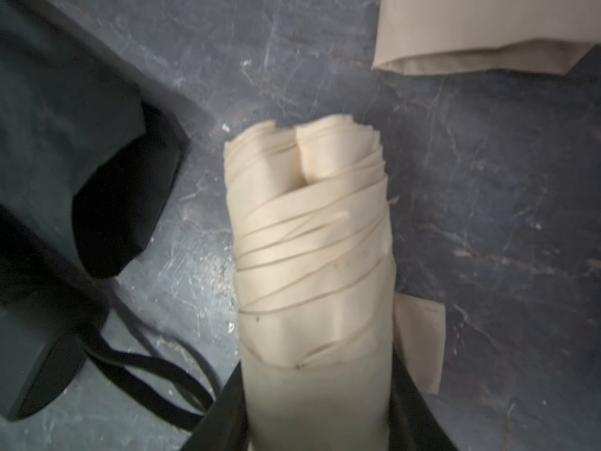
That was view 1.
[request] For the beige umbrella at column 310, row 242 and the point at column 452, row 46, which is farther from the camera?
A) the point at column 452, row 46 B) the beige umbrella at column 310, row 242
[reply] A
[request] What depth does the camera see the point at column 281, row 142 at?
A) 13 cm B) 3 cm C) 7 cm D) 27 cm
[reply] C
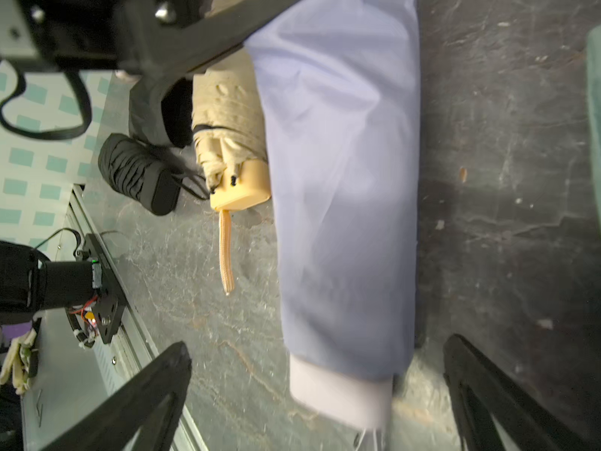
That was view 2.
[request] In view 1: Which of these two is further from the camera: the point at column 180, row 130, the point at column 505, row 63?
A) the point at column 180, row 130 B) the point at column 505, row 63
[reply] A
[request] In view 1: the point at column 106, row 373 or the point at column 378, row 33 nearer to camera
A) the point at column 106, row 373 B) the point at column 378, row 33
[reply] B
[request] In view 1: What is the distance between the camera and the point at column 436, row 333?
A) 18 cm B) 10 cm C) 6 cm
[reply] B
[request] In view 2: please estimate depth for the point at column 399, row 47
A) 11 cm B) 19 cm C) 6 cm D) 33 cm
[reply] A
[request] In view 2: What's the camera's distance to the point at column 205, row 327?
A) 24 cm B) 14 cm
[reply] A
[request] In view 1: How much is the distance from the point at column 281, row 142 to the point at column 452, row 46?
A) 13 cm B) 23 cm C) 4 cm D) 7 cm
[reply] D
